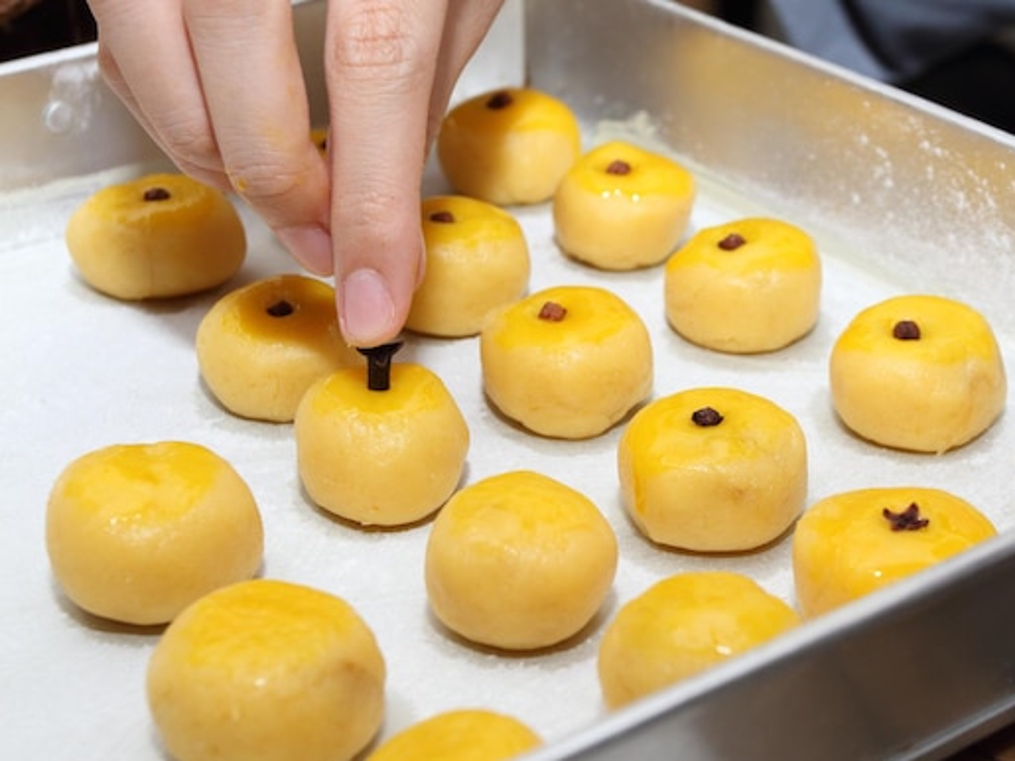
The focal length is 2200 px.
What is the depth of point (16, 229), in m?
0.42
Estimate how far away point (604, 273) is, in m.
0.42
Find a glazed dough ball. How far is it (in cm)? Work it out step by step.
Position in the image: (267, 685)
Edges: (146, 696), (385, 671)
Span in the image = √((385 − 146)² + (696 − 671)²) = 240 px
True span ≈ 3.2 cm
Distance from the camera = focal length × true span / span in the image = 2200 × 3.2 / 240 = 29.3 cm
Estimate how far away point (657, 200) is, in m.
0.41
